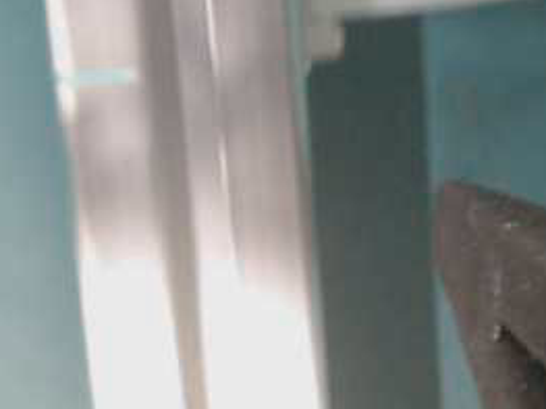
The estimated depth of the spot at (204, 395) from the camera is 0.190 m.
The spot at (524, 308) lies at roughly 0.129 m from the camera.
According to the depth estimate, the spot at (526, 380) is 0.133 m from the camera.
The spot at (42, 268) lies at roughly 0.238 m from the camera.
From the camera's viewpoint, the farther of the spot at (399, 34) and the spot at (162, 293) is the spot at (399, 34).
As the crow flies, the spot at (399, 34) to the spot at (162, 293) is 0.071 m.
